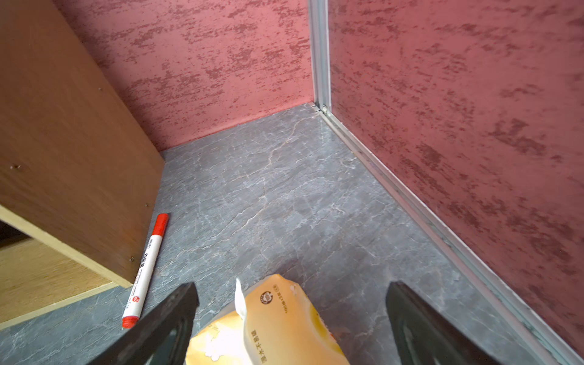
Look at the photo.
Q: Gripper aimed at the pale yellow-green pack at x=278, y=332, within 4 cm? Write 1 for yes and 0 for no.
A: 0
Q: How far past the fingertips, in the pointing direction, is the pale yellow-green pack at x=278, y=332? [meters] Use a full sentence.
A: Depth-wise, along the approach, the pale yellow-green pack at x=278, y=332 lies in front of the fingers by 0.036 m.
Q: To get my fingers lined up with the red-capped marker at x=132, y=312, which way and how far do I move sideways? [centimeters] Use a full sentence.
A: The sideways correction needed to align the end effector with the red-capped marker at x=132, y=312 is 17.6 cm left.
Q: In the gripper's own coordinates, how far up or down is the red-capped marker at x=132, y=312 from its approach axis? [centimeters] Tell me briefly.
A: Move 14.0 cm down.
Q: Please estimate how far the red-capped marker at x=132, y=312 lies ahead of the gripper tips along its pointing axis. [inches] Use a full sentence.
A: Only counting the approach direction, the red-capped marker at x=132, y=312 is forward of the fingertip plane by 3.1 in.
